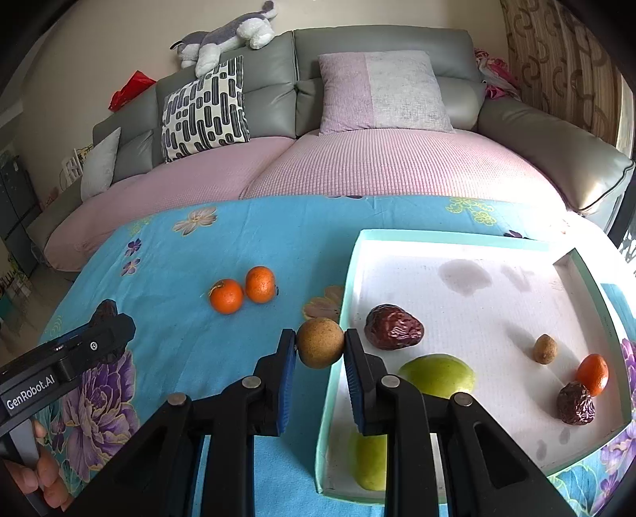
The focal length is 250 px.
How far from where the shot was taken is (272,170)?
0.498 metres

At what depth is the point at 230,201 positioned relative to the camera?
39.9cm

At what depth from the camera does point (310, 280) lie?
0.248m

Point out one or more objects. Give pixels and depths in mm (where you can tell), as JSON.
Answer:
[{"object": "small orange", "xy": [593, 374]}, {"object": "sofa", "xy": [358, 167], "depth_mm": 426}, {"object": "small brown fruit", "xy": [545, 349]}, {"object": "tray", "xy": [449, 239], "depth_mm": 225}, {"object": "tabletop", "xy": [239, 247], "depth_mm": 303}, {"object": "green fruit", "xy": [437, 376], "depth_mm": 126}]

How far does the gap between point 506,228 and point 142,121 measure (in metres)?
1.590

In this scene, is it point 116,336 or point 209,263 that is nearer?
point 116,336

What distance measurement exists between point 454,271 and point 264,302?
7.62 inches

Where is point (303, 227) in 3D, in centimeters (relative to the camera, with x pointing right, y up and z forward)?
(-1.7, 5.9, 30.9)

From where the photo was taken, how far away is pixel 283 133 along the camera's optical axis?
32.75 inches

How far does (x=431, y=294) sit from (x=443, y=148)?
1.353ft

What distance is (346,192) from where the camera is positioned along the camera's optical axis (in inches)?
15.58

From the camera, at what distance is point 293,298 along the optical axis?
0.773ft

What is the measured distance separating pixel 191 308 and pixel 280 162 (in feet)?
1.368

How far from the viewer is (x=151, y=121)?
0.901m

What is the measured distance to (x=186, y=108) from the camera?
26.29 inches

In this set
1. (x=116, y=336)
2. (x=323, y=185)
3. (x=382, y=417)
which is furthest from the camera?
(x=323, y=185)

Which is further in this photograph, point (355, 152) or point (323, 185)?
point (355, 152)

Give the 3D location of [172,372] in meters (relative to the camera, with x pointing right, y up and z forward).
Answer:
(-0.136, -0.093, 0.187)
